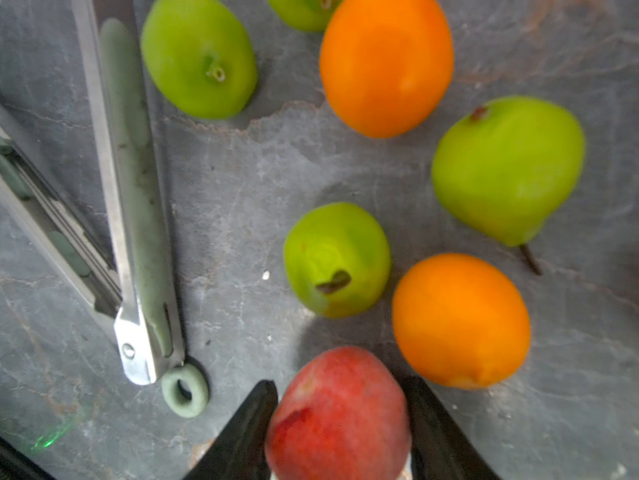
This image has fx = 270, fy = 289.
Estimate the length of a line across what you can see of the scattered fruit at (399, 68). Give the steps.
Real size ≈ 3.2 cm
Edges: (320, 68), (453, 68)
Apparent size = 453 − 320 = 133 px
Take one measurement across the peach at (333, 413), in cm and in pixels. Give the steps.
Real size ≈ 3.9 cm
Edges: (274, 413), (407, 413)
Apparent size = 407 − 274 = 133 px
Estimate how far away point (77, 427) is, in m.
0.156
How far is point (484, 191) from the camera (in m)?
0.058
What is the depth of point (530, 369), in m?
0.085
